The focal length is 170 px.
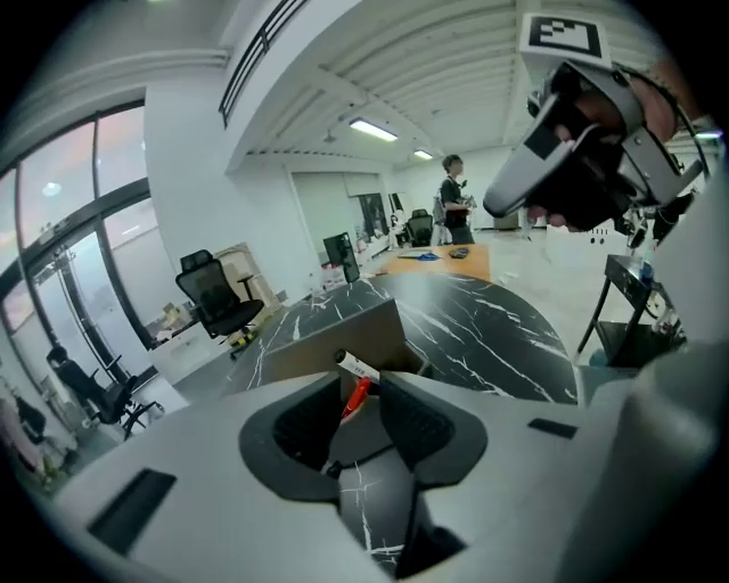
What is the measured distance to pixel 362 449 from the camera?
0.17m

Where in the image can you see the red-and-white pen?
[358, 376]

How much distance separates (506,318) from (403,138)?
15.141ft

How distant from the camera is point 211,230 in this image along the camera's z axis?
2.01 metres

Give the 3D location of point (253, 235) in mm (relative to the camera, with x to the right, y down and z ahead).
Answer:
(-1828, -920, 2531)

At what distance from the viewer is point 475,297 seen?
41.4cm

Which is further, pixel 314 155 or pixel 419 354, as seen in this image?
pixel 314 155

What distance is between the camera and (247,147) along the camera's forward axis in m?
1.66

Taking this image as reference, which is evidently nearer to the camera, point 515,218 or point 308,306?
point 308,306

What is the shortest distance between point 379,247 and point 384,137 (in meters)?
3.40

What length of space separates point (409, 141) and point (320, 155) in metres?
2.19

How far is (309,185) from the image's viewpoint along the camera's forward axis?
3.42m

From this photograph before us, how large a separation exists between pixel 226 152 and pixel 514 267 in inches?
199.23

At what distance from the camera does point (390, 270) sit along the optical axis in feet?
5.18

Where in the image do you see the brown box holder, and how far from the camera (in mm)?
[330, 342], 185 mm

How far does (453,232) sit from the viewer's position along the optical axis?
188.2 centimetres

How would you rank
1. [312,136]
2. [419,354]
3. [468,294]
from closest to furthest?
1. [419,354]
2. [468,294]
3. [312,136]

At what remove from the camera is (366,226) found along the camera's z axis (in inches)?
202.11

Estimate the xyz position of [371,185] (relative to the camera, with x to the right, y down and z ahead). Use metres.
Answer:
(0.302, -3.489, 5.190)
